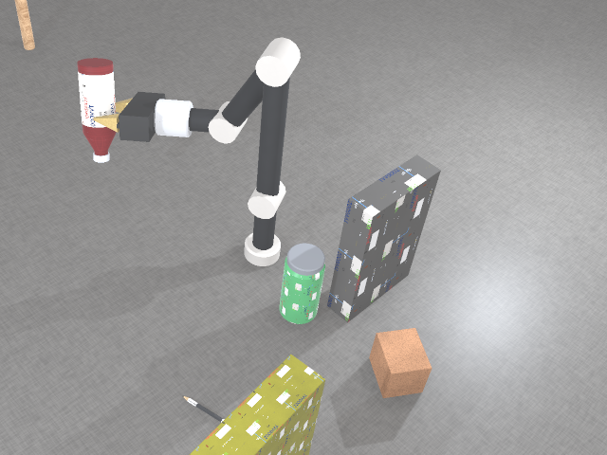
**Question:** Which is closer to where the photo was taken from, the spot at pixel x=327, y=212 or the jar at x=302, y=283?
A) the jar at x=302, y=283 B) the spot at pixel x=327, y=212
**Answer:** A

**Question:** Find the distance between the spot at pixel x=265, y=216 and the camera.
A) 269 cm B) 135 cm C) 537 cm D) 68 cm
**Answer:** B

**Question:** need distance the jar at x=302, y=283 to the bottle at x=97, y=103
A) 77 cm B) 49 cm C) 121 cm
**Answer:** B

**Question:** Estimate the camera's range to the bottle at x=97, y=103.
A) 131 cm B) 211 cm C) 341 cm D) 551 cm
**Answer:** A

